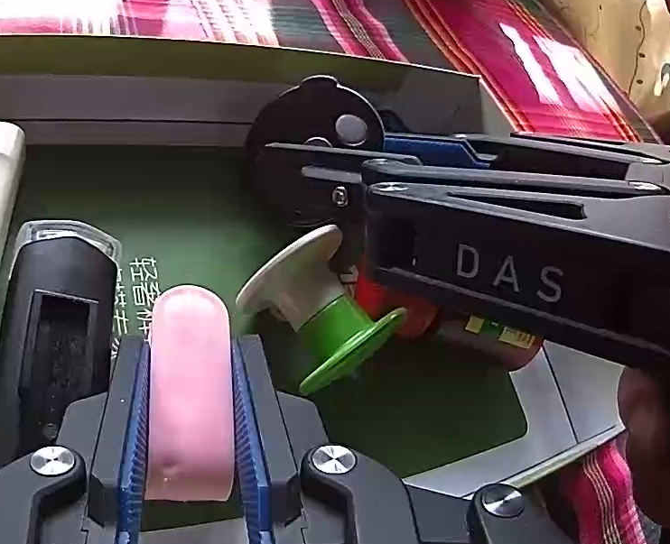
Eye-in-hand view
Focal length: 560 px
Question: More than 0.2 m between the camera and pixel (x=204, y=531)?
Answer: no

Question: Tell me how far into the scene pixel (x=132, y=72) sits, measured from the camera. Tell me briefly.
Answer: From where the picture was taken, pixel (x=132, y=72) is about 0.154 m away.

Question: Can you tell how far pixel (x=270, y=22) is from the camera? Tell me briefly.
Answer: From the viewpoint of this photo, pixel (x=270, y=22) is 0.247 m away.

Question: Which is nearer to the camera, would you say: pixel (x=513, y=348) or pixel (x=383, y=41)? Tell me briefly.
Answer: In the depth comparison of pixel (x=513, y=348) and pixel (x=383, y=41), the closer one is pixel (x=513, y=348).

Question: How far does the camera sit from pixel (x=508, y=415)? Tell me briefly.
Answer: Pixel (x=508, y=415) is at a depth of 0.176 m.

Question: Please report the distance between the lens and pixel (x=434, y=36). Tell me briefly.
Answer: Pixel (x=434, y=36) has a depth from the camera of 0.310 m.

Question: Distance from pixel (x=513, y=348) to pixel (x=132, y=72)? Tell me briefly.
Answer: The actual distance between pixel (x=132, y=72) and pixel (x=513, y=348) is close to 0.143 m.

